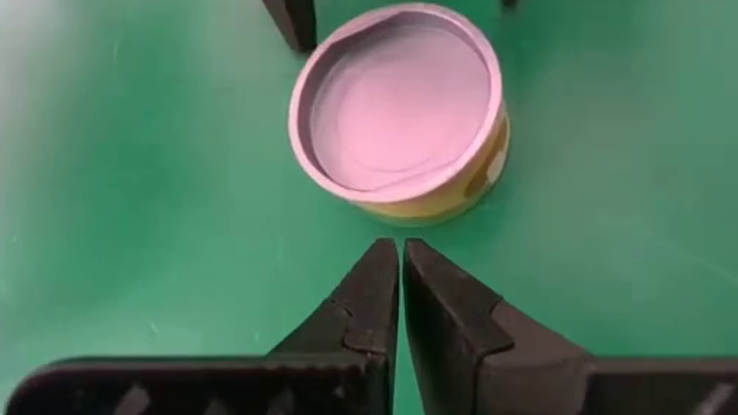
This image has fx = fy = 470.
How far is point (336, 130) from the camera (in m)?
0.133
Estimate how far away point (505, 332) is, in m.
0.063
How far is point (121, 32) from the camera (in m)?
0.257
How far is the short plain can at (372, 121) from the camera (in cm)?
12.5
